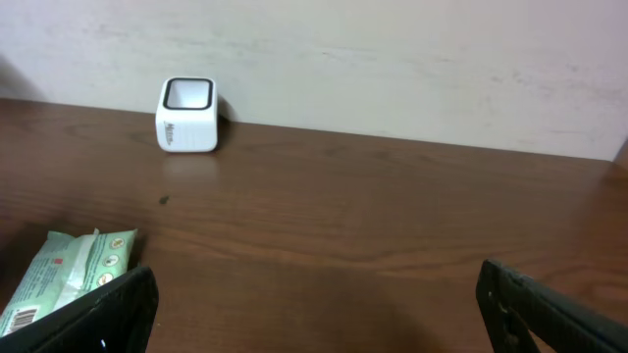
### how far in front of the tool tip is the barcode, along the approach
9.4 cm.

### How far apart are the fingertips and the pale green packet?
26.1 cm.

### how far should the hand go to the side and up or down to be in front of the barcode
21.0 cm to the left, then 12.0 cm down.

